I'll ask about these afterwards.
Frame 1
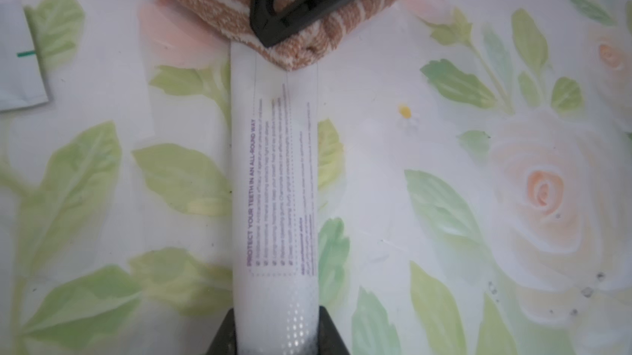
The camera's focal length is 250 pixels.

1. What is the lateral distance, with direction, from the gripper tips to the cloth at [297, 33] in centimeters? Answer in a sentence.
The lateral offset of the cloth at [297, 33] from the gripper fingertips is 0.7 centimetres to the right.
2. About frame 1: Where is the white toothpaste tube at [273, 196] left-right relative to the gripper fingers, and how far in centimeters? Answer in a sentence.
The left/right displacement of the white toothpaste tube at [273, 196] relative to the tool tip is 0.4 centimetres to the left.
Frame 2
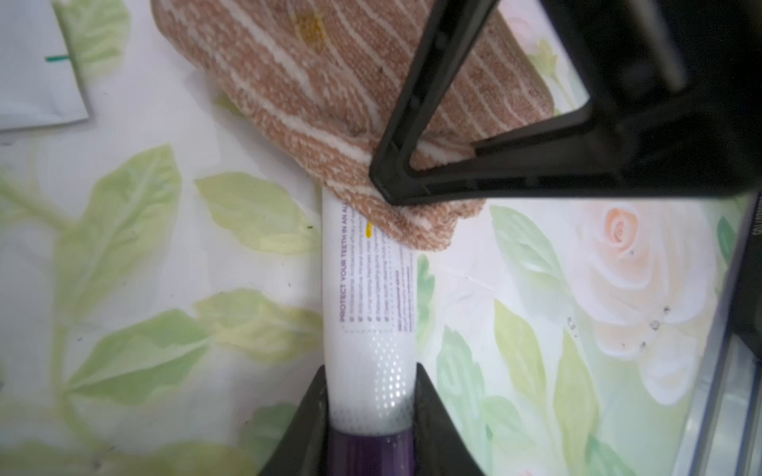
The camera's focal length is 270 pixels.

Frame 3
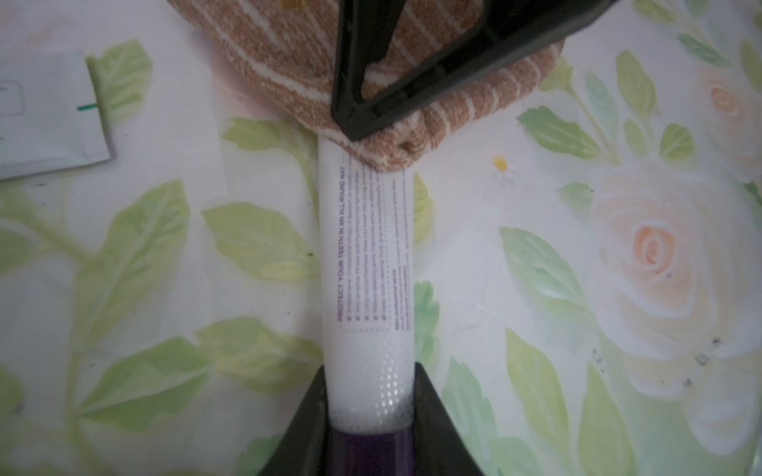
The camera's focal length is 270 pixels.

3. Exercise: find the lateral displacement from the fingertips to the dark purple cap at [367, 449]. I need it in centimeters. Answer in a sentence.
The lateral shift required before the jaws line up with the dark purple cap at [367, 449] is 0.2 centimetres to the left.
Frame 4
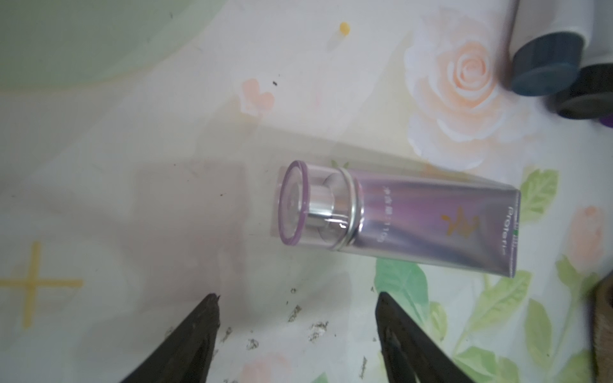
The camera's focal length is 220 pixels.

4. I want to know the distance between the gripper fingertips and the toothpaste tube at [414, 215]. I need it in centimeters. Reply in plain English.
Distance from the fingertips to the toothpaste tube at [414, 215]: 6.3 centimetres.
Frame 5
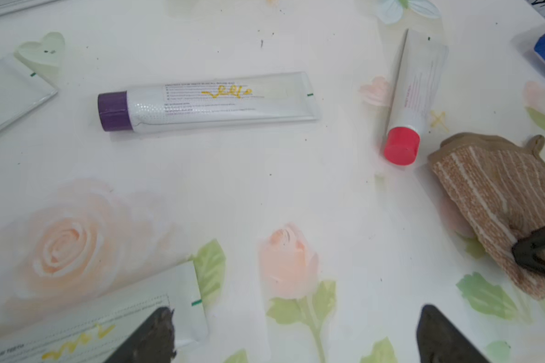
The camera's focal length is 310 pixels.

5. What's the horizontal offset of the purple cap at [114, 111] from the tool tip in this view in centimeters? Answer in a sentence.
The lateral offset of the purple cap at [114, 111] from the gripper fingertips is 13.7 centimetres to the left.
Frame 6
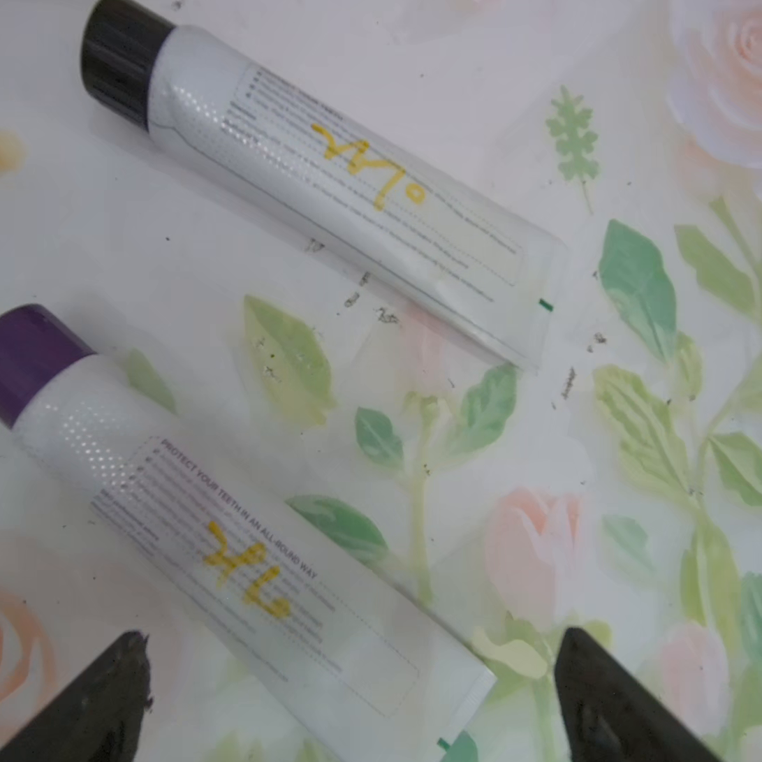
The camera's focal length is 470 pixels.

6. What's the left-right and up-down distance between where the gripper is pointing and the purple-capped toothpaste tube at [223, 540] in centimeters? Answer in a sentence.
To aim the arm at the purple-capped toothpaste tube at [223, 540], jog it 3.6 centimetres to the left and 0.2 centimetres up.
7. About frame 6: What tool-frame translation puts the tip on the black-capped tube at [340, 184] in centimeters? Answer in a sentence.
The end effector reaches the black-capped tube at [340, 184] with its fingertips after moving 0.6 centimetres to the left, 7.8 centimetres up and 9.0 centimetres forward.
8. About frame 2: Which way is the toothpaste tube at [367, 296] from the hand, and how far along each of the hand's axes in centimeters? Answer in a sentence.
Getting the fingertips onto the toothpaste tube at [367, 296] requires moving 0.3 centimetres to the left, 3.3 centimetres up and 0.4 centimetres forward.
